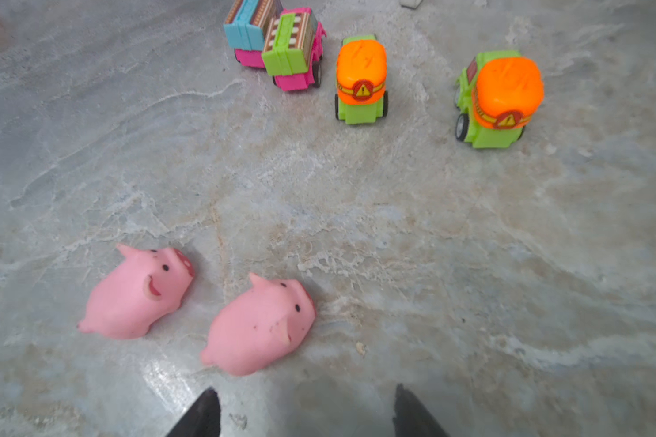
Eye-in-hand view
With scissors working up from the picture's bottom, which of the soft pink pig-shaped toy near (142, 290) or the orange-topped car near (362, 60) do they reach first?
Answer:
the soft pink pig-shaped toy
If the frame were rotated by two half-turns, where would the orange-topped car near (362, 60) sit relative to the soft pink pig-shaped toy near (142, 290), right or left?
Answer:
right
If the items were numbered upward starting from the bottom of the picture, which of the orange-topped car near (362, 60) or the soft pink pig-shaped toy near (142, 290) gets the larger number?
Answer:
the orange-topped car
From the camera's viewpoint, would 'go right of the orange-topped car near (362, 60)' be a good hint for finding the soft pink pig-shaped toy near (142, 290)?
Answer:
no
